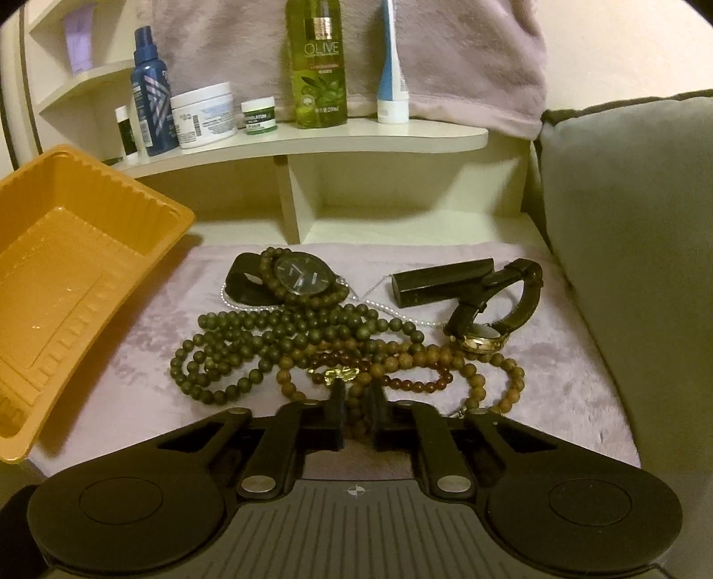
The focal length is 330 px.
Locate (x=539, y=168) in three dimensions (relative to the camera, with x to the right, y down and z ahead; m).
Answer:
(0.183, -0.137, 0.277)

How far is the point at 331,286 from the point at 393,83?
175 millimetres

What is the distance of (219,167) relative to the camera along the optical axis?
13.48 inches

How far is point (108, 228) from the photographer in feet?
0.90

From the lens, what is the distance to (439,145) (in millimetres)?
219

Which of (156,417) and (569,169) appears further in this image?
(569,169)

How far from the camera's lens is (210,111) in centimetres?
24.7

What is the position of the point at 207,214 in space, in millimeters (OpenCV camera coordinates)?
(-183, -112, 372)

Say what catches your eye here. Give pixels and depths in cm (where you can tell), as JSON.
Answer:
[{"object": "black bar-shaped case", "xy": [441, 281], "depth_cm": 21.7}, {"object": "thin pearl chain", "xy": [392, 307]}, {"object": "black watch", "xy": [299, 276], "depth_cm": 21.9}, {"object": "cream shelf", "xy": [312, 138], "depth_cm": 22.9}, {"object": "green olive bottle", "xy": [319, 67], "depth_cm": 21.8}, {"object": "blue spray bottle", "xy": [152, 94], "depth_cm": 23.8}]

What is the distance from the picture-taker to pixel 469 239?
0.29 metres

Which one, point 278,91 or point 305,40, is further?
point 278,91

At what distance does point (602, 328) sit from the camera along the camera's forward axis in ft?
0.55

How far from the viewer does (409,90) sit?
0.837 feet

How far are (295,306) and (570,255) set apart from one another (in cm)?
20.1

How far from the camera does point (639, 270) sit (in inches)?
5.32

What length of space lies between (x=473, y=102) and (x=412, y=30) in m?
0.09

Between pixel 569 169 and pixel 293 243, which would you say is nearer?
pixel 569 169

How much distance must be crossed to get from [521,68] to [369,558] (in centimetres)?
33.8
